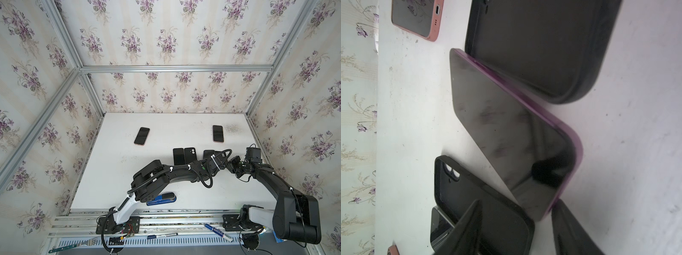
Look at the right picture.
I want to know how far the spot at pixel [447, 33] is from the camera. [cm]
18.7 centimeters
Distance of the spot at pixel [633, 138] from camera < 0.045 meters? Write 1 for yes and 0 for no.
0
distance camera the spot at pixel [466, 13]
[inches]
6.4 inches
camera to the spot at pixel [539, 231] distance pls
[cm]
12.5 centimeters
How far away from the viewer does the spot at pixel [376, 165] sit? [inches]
18.3 inches
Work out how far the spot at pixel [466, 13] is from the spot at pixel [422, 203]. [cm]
28.7 centimeters
